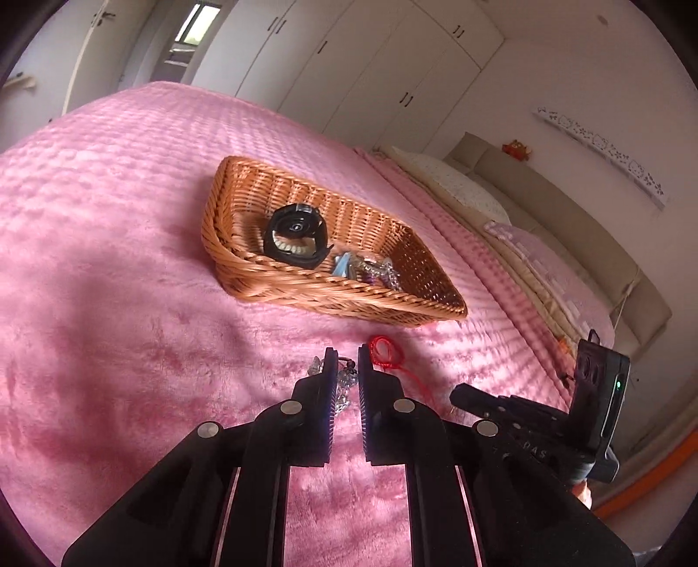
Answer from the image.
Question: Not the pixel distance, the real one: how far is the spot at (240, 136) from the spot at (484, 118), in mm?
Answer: approx 2163 mm

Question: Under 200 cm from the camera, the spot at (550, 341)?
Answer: Yes

